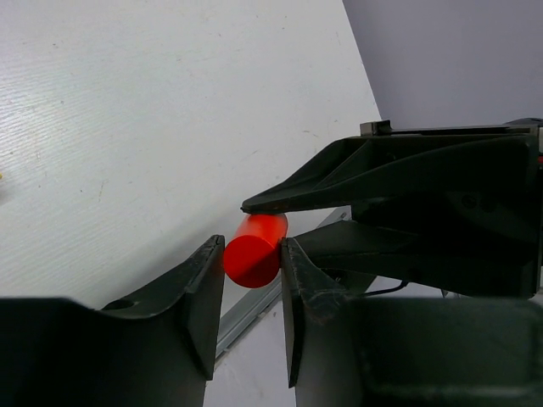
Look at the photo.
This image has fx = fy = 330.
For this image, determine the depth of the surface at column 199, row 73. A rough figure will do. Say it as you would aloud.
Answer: four hundred twelve millimetres
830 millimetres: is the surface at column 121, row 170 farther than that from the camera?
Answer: no
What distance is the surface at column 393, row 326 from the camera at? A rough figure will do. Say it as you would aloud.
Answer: thirty-two millimetres
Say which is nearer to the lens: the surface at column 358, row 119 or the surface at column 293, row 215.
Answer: the surface at column 293, row 215
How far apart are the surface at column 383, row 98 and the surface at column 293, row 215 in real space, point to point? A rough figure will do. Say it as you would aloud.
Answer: three hundred ninety-five millimetres
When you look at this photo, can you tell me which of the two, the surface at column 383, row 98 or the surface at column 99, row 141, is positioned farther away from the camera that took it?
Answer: the surface at column 383, row 98
